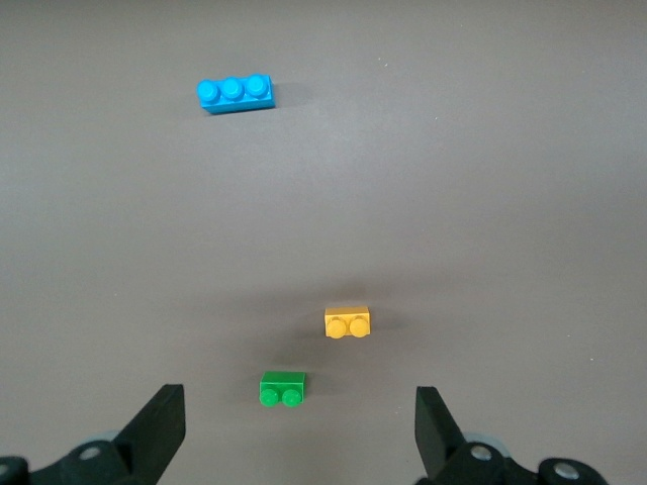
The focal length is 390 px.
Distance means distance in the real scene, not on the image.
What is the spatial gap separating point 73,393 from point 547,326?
73.5 cm

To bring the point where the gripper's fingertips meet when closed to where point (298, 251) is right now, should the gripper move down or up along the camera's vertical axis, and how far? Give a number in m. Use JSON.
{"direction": "up", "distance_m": 0.056}

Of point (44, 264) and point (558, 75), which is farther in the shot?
point (44, 264)

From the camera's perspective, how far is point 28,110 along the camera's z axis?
54.5cm

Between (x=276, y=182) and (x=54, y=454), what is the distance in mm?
561

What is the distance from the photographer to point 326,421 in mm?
611

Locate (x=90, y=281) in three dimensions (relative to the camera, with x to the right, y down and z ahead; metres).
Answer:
(-0.352, 0.051, 0.580)

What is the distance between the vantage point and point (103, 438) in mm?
610

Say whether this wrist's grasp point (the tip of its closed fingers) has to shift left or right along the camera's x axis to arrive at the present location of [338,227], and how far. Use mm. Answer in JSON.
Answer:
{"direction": "right", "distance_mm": 27}

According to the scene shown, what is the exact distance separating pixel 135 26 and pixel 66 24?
95mm

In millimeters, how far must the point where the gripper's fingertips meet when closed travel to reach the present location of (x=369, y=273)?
418

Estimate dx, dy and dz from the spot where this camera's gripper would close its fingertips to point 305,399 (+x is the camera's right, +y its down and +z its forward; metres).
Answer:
(-0.022, 0.174, 0.441)

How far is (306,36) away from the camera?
0.526 meters

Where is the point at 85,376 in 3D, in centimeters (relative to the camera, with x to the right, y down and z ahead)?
(-37.4, 20.1, 60.1)

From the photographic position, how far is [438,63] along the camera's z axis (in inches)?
20.91

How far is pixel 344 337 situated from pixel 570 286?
1.129 feet

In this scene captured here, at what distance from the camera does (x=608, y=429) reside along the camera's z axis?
60.8 cm

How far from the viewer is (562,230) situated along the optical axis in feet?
1.852

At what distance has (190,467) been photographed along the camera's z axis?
62.6cm

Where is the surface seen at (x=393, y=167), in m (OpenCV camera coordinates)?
(0.095, -0.112, 0.552)

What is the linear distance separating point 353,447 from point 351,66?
0.570 metres

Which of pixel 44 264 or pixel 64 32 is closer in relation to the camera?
pixel 64 32

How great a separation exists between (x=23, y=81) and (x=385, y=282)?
58.1cm

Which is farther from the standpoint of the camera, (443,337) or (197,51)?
(443,337)

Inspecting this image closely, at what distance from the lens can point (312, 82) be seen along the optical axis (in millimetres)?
535
